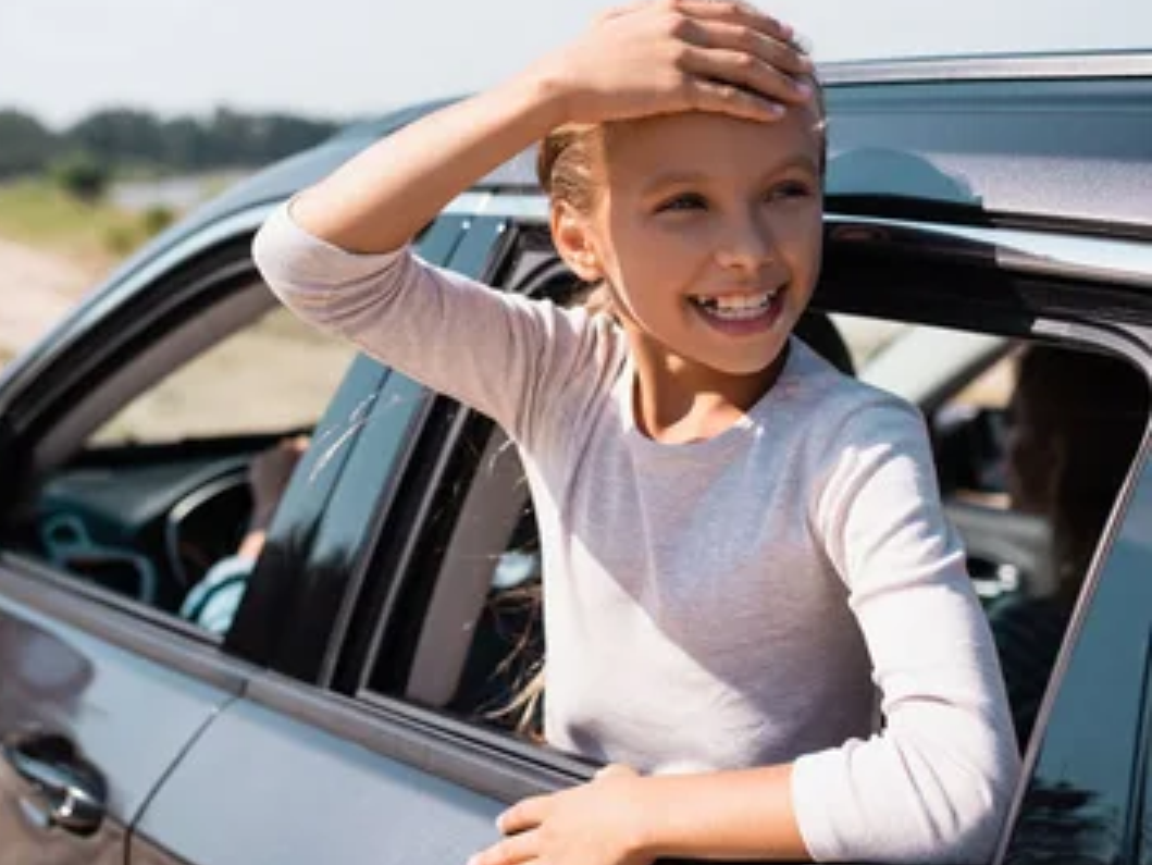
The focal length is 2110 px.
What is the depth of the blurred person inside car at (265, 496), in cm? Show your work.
Endpoints: (295, 435), (209, 636)
True span: about 30.7 cm
Apparent span = sqrt((295 - 209)^2 + (636 - 435)^2) = 219 px
Distance from the camera = focal length * true span / apparent span = 2110 * 30.7 / 219 = 295.8 cm
